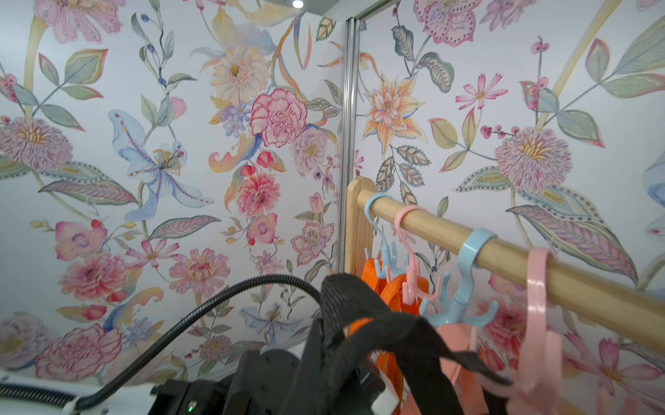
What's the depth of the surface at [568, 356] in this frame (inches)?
Around 14.2 inches.
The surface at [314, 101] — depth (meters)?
Around 0.686 meters.
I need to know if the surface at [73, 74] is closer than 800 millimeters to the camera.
Yes.
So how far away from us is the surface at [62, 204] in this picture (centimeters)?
Around 48.1 centimeters.
